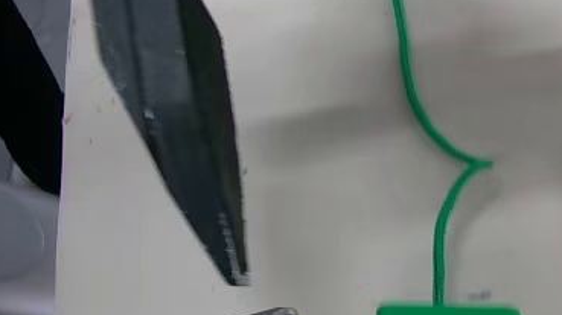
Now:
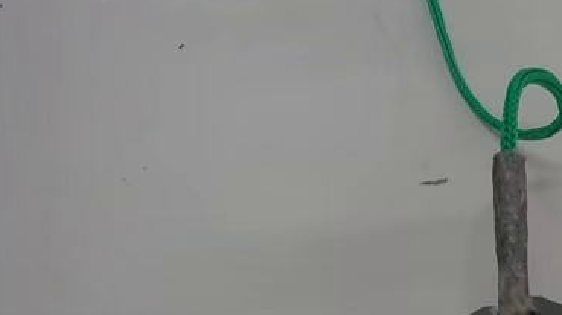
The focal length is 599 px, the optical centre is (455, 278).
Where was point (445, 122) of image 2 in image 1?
[488, 236]
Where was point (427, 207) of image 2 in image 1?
out of view
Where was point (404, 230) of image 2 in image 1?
out of view
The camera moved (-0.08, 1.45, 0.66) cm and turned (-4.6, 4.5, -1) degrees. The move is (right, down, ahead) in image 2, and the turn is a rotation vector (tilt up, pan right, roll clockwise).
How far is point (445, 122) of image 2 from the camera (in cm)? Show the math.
Match in image 1: (488, 236)
Lens distortion: small
With the camera's turn undone = (488, 236) rotated by (4.6, -4.5, 1) degrees = (442, 188)
Disparity in y = 188 − 122 = 66 px
Pixels from centre = 188 − 278 = -90 px
Depth = (focal length × move down − pixels from centre × move ahead) / disparity = (599 × 1.45 − (-90) × 0.66) / 66 = (868.55 − (-59.4)) / 66 = 927.95 / 66 = 14.1 cm
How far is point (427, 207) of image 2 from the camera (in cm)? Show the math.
Match in image 1: out of view, so can't triangulate
Depth ≈ 13.3 cm
